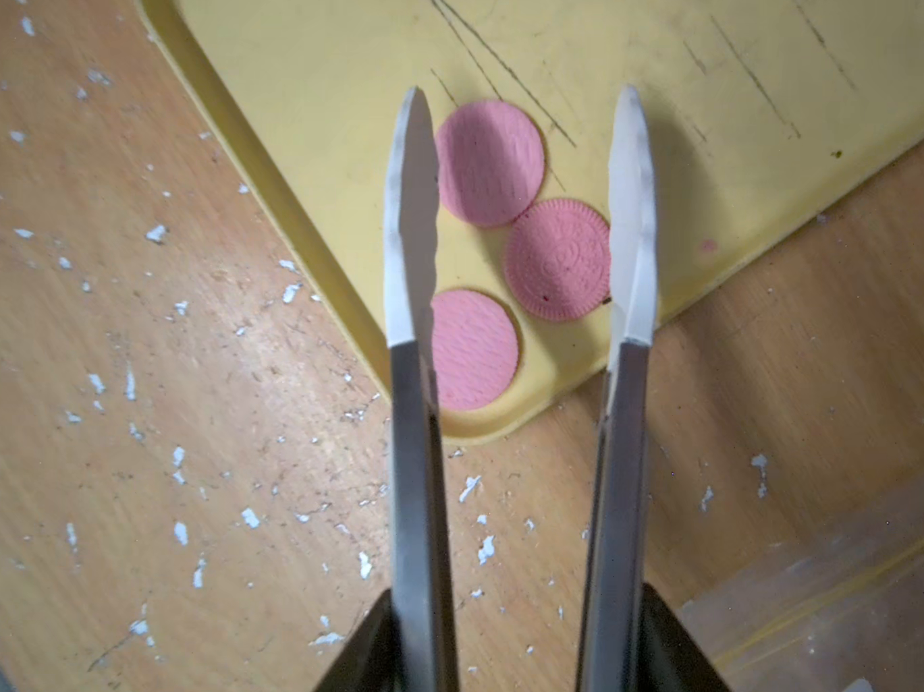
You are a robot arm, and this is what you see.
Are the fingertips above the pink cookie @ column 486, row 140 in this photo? no
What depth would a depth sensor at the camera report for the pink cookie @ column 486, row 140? ~17.1 cm
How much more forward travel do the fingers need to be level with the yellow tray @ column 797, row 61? ~13.6 cm
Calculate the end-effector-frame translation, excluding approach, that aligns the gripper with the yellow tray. right by 10.7 cm / up by 10.3 cm
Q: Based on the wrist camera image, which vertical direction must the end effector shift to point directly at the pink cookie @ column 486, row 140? up
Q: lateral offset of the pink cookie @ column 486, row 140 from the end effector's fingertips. left by 0.9 cm
